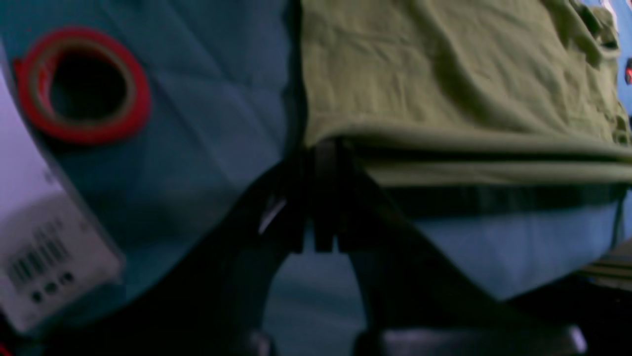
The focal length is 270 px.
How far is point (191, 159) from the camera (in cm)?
14.1
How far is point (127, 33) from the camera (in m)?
0.130
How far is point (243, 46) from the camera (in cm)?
15.6
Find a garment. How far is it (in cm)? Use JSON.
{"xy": [475, 80], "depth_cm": 23.1}
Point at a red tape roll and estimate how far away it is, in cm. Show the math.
Position in the image: (71, 41)
Edge pixels: (83, 28), (83, 144)
Apparent span = 144 - 28 = 116 px
Real span ≈ 5.0 cm
Distance from the camera = focal length * real span / apparent span = 270 * 5.0 / 116 = 11.6 cm
